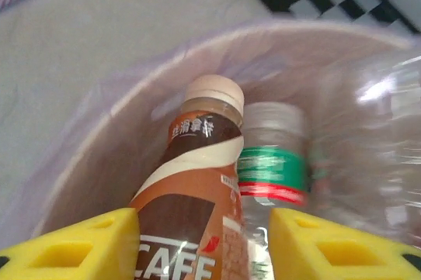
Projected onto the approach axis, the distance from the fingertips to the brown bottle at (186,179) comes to 0.015 metres.
